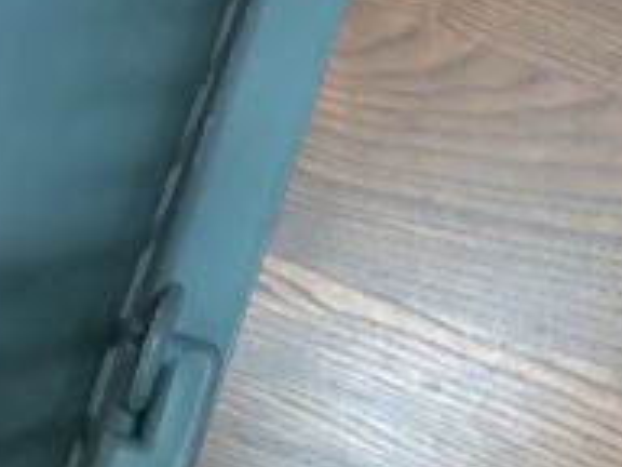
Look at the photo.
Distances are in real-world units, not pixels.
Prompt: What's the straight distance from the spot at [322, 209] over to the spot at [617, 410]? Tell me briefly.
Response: About 15.3 centimeters.

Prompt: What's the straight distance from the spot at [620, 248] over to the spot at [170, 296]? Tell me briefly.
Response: About 34.3 centimeters.

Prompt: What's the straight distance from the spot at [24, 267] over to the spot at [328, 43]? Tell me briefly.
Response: About 26.4 centimeters.

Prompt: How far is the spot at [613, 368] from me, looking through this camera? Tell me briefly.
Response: Close to 46.5 centimeters.

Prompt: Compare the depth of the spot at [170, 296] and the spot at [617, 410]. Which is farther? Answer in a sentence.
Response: The more distant is the spot at [617, 410].

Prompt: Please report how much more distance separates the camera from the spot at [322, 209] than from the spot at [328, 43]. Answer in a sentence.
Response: That's about 27.5 centimeters.

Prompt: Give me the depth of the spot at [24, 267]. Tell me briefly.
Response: Maybe 41.5 centimeters.

